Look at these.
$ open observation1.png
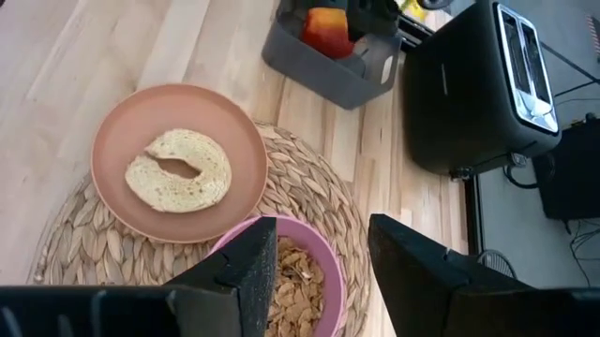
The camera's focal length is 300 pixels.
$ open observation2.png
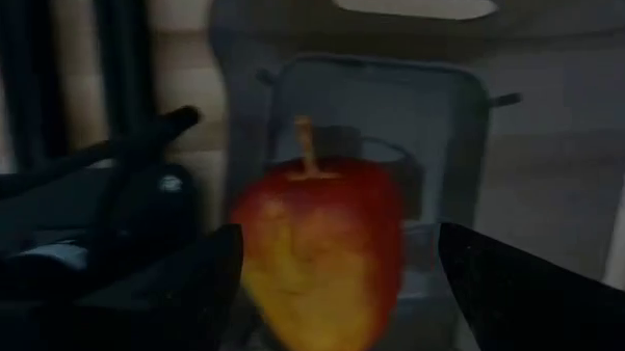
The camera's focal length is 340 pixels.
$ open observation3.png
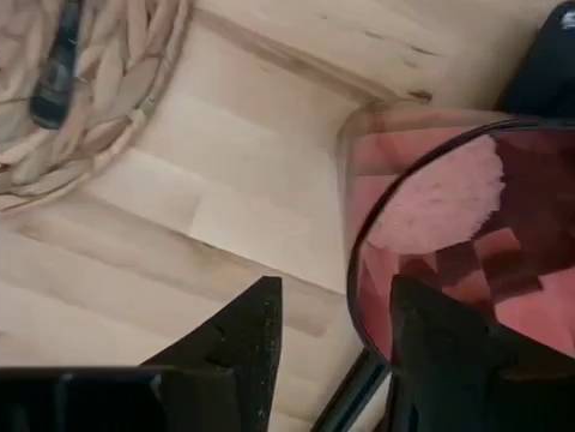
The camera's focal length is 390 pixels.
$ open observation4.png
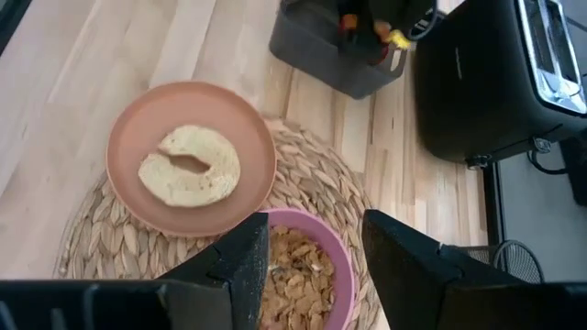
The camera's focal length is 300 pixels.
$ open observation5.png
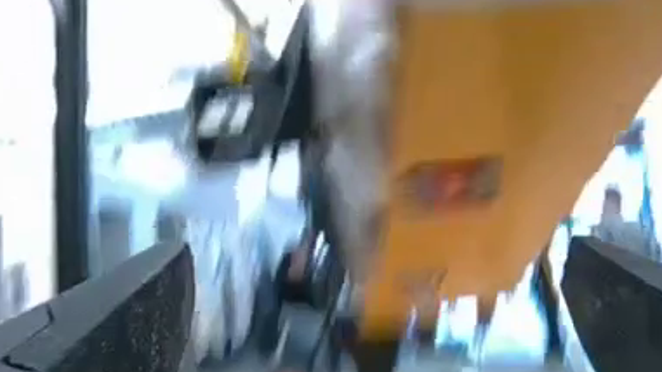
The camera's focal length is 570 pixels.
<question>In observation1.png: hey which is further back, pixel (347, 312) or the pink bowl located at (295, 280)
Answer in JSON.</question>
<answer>{"result": "pixel (347, 312)"}</answer>
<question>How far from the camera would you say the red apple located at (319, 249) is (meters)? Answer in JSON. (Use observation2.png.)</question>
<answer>{"result_m": 0.128}</answer>
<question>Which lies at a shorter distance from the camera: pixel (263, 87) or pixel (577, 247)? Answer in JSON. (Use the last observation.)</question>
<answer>{"result": "pixel (577, 247)"}</answer>
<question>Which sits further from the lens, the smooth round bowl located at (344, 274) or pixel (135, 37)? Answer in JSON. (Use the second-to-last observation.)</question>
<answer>{"result": "pixel (135, 37)"}</answer>
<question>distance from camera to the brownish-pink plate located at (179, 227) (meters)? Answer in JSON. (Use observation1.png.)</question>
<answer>{"result_m": 0.333}</answer>
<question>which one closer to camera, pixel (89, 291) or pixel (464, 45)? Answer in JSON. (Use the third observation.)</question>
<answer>{"result": "pixel (464, 45)"}</answer>
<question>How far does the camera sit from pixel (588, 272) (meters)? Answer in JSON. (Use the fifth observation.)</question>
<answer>{"result_m": 0.100}</answer>
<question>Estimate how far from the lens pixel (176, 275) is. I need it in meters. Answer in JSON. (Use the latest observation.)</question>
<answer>{"result_m": 0.095}</answer>
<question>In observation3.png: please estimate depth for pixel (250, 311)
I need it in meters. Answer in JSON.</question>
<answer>{"result_m": 0.080}</answer>
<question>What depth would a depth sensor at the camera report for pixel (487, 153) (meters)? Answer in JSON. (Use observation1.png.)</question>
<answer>{"result_m": 0.444}</answer>
